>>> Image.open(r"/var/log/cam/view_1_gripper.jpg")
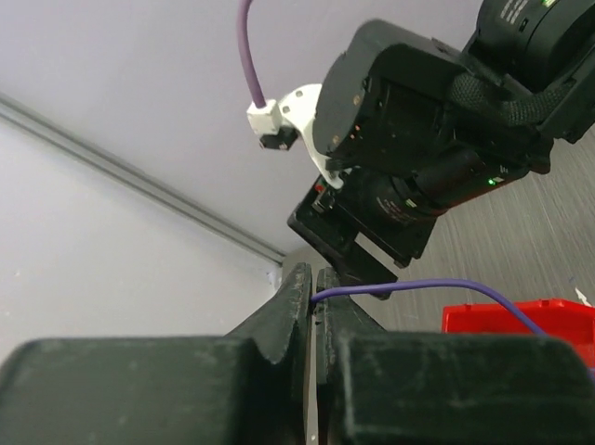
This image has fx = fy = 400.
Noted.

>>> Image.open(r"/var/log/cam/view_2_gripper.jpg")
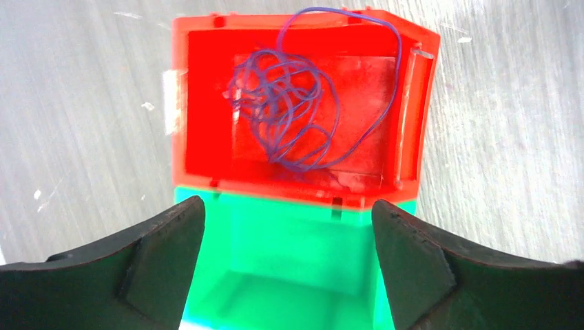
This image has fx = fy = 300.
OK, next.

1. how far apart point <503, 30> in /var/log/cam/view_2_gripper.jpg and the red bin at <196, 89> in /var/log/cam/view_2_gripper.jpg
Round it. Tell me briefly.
About 23 cm.
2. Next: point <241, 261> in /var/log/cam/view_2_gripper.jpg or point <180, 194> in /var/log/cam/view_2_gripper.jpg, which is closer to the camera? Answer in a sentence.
Point <180, 194> in /var/log/cam/view_2_gripper.jpg is closest.
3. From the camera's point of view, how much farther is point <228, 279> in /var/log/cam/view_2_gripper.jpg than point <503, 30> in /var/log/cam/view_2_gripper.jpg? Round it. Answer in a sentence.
My estimate is 7 cm.
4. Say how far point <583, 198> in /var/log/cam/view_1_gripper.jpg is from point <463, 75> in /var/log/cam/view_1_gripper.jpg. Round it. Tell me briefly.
About 45 cm apart.
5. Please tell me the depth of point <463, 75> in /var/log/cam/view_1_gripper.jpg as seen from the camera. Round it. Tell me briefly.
Estimated at 18 cm.
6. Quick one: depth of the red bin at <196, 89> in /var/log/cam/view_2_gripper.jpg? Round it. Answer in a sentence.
It's roughly 22 cm from the lens.
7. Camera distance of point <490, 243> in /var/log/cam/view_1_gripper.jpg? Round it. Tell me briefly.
About 58 cm from the camera.
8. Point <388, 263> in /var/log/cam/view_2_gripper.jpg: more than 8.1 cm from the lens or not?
Yes.
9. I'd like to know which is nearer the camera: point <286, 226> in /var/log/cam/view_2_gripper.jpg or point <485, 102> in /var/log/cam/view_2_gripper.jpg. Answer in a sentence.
It looks like point <485, 102> in /var/log/cam/view_2_gripper.jpg is nearer.
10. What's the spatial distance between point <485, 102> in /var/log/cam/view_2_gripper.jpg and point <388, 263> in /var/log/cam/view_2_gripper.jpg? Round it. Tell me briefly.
About 18 cm apart.
